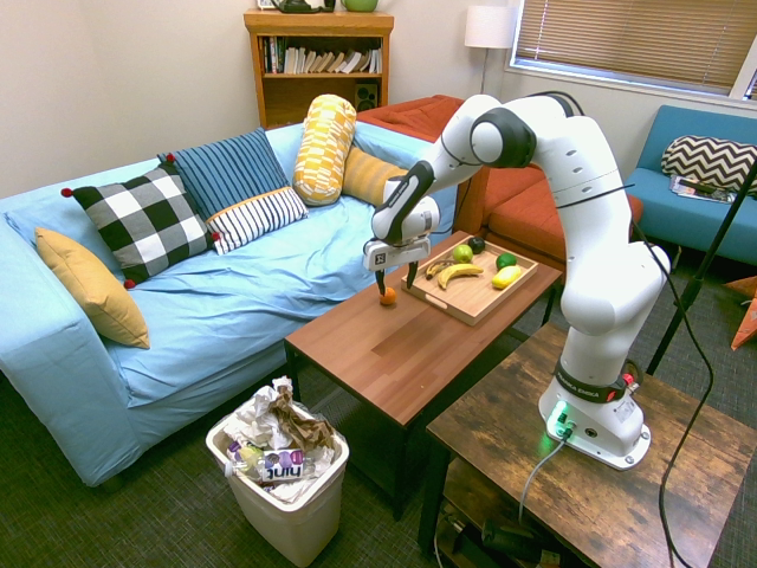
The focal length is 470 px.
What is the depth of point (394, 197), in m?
1.076
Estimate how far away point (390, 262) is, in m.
1.321
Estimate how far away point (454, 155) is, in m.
0.955
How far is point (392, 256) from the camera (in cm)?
131.4
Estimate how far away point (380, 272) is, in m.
1.331
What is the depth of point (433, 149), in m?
0.995
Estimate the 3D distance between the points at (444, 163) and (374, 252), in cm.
37.5
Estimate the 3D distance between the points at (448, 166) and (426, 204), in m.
0.199
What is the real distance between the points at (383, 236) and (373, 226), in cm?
4.1
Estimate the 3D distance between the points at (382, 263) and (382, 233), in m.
0.191
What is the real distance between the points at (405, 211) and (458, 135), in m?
0.212
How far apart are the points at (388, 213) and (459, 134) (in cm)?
25.9
